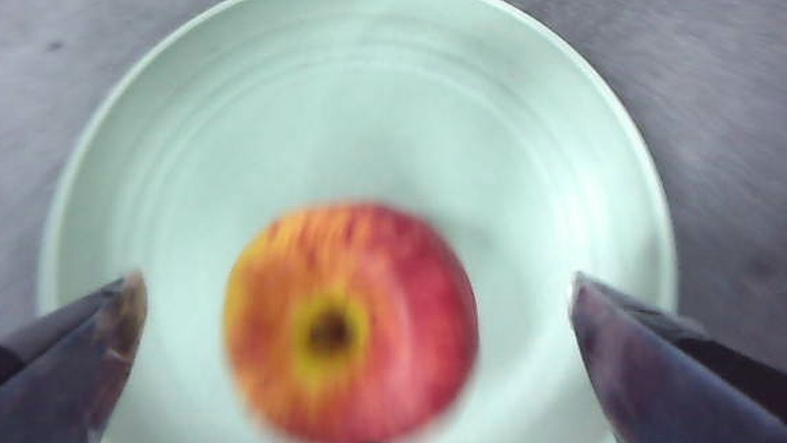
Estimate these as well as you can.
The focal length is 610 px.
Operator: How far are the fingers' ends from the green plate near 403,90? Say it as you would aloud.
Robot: One hundred twelve millimetres
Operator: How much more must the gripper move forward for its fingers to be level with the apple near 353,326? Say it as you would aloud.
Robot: Nine millimetres
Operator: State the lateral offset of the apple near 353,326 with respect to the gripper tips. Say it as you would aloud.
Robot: Two millimetres to the left
